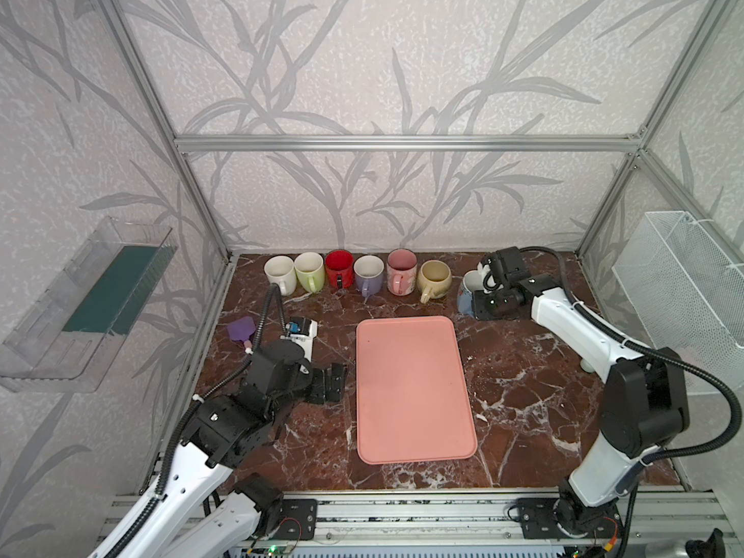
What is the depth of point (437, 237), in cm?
125.4
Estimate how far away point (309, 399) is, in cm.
63.3
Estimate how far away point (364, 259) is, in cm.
110.9
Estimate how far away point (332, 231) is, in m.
1.228
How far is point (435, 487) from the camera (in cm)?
79.5
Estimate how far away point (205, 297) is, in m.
1.169
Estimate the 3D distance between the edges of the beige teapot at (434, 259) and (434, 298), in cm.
11.5
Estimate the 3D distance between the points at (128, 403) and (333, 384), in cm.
51.9
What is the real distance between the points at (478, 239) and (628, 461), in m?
0.822
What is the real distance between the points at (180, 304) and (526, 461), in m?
0.964
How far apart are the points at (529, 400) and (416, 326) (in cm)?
34.5
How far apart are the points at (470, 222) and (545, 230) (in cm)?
25.5
